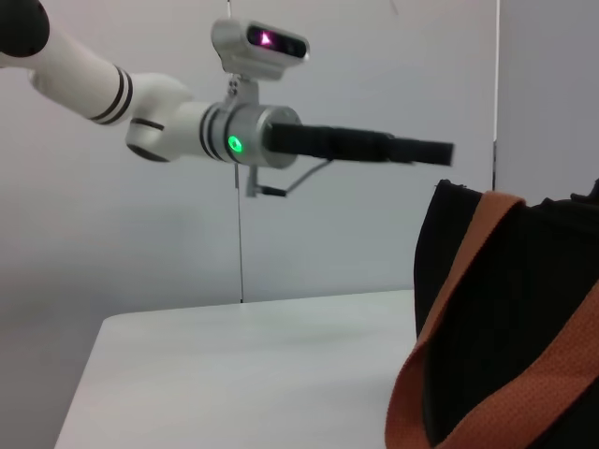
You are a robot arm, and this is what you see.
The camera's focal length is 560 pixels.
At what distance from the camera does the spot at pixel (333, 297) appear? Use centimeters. 91.4 cm
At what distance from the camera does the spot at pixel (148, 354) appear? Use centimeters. 69.2 cm
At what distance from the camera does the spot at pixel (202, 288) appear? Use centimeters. 86.7 cm
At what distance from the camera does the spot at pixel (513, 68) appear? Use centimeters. 93.1 cm
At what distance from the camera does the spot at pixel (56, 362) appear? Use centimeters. 82.8 cm
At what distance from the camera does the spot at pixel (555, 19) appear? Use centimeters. 87.2 cm
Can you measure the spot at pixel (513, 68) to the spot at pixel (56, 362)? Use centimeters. 83.9 cm
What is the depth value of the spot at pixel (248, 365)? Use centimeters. 66.1 cm
